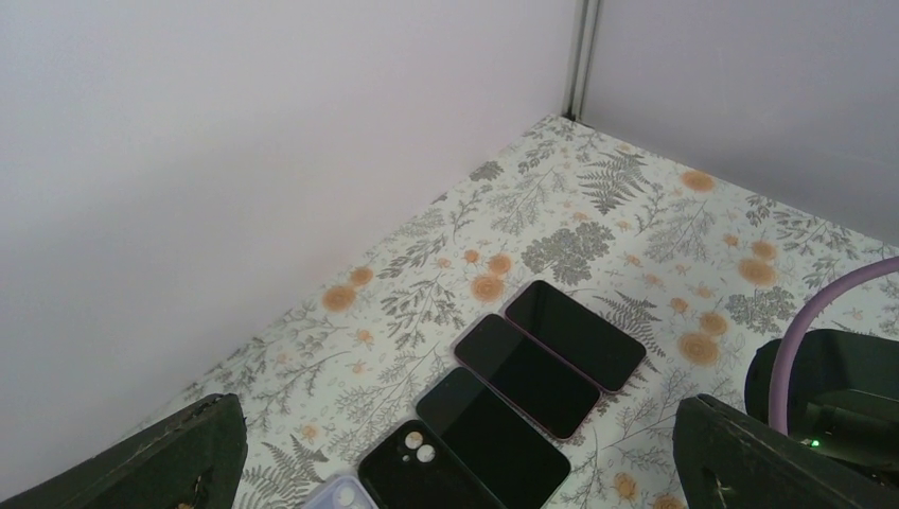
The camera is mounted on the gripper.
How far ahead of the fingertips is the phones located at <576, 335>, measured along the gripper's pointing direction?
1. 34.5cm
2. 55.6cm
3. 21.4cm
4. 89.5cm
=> 1
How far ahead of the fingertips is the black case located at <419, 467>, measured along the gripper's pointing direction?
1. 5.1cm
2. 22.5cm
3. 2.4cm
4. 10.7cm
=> 2
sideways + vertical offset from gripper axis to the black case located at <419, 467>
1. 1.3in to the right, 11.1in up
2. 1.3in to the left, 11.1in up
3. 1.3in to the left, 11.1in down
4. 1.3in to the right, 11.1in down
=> 3
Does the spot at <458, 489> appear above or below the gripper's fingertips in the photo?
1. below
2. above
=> 1
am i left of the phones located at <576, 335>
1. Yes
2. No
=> 1
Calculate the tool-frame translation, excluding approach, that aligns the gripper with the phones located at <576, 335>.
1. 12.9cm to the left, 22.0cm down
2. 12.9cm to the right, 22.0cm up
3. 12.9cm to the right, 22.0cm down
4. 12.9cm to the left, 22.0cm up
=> 3
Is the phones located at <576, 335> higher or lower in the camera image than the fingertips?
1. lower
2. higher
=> 2
